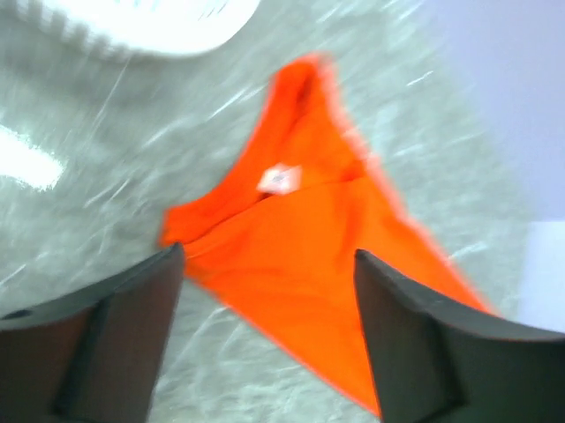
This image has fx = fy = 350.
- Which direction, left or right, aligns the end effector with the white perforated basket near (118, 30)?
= left
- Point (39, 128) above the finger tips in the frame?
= yes
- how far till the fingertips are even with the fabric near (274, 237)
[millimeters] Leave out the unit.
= 103
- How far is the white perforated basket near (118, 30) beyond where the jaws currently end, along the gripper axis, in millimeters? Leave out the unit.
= 88
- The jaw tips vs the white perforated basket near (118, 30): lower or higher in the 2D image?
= lower
